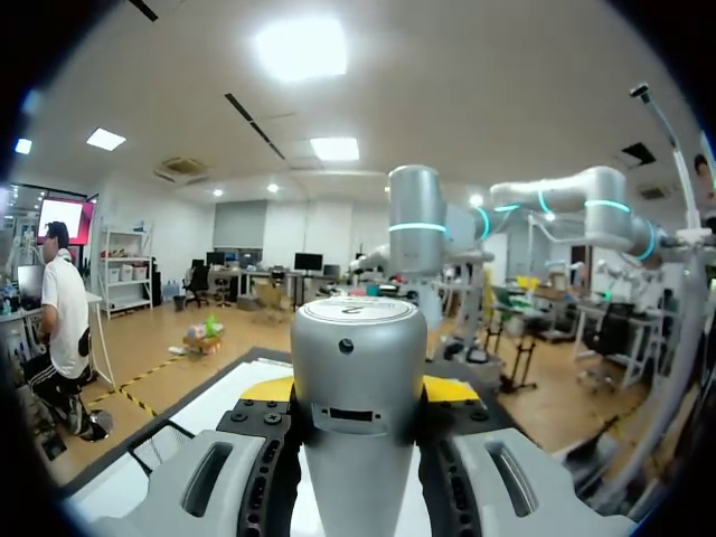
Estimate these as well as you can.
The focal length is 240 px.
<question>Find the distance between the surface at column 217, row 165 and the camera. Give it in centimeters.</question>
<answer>312.2cm</answer>
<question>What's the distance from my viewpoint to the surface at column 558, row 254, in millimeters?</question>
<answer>3674mm</answer>
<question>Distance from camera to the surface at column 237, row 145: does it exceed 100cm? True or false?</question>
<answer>True</answer>
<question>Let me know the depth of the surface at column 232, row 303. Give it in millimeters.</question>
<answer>4653mm</answer>
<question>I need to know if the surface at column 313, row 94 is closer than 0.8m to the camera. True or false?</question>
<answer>False</answer>
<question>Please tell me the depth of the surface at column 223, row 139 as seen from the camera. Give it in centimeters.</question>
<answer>234.6cm</answer>
